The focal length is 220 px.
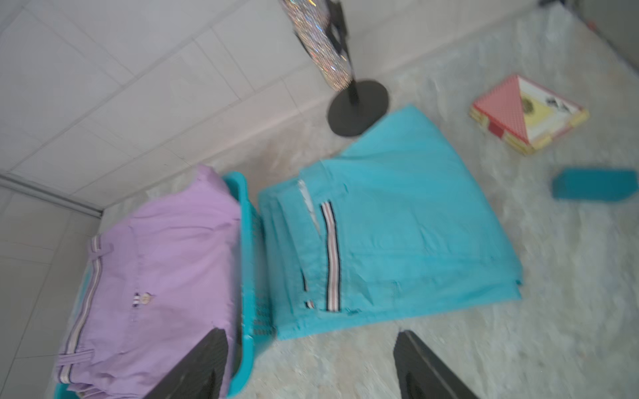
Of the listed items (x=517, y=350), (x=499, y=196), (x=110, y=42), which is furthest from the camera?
(x=110, y=42)

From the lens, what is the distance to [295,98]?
18.11 inches

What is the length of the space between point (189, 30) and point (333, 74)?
23.8cm

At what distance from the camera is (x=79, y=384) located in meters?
0.31

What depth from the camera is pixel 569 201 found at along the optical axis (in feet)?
0.85

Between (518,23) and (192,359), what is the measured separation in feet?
1.92

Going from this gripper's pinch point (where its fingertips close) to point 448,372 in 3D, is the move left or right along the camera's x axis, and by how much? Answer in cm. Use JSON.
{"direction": "right", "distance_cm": 4.2}

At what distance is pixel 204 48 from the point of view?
36.8cm

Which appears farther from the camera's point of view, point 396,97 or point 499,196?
point 396,97

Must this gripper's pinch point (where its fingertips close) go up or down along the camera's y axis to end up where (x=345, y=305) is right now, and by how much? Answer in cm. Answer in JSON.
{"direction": "down", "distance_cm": 6.5}

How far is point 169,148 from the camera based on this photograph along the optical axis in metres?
0.54

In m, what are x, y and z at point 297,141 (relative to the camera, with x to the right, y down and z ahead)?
(-0.033, -0.125, 0.472)

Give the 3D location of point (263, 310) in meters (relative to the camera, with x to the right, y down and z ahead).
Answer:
(-0.064, 0.126, 0.289)

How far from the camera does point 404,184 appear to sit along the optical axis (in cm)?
30.1

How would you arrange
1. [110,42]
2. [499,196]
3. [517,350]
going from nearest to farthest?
[517,350] < [499,196] < [110,42]

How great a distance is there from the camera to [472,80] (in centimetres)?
36.9

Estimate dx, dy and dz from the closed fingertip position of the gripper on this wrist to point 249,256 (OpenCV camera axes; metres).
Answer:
(-0.077, 0.007, 0.174)

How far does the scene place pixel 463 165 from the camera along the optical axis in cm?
28.6

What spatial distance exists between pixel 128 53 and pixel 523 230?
620 millimetres

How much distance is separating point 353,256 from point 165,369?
257mm

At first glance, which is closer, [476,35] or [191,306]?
[191,306]

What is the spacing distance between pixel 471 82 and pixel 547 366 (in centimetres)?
36.9

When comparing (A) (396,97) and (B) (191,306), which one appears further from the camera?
(A) (396,97)

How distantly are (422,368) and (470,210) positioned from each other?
0.800ft

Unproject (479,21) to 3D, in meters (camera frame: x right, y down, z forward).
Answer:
(0.284, -0.294, 0.382)

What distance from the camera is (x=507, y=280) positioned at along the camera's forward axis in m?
0.23

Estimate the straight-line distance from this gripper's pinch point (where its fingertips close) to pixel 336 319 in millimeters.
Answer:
223
